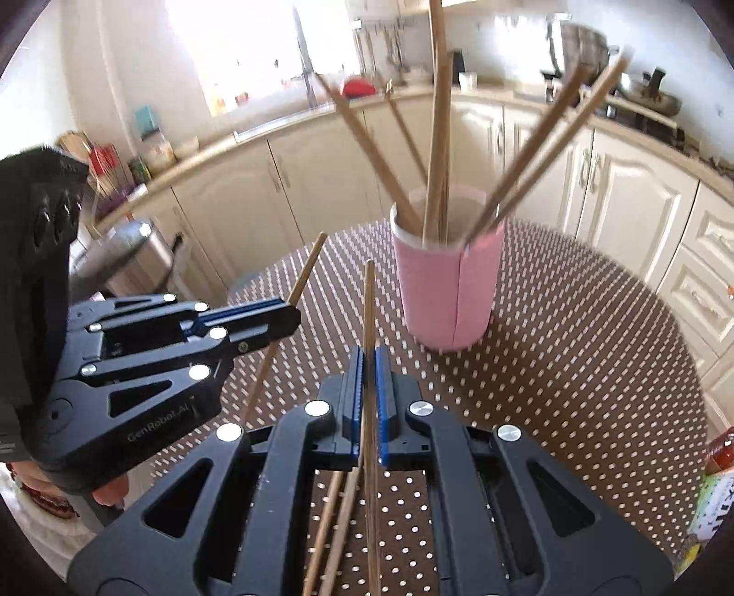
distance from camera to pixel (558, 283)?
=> 250 mm.
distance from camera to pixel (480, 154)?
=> 1141 mm.
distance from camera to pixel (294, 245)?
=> 1259 mm.
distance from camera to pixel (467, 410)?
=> 185 mm.
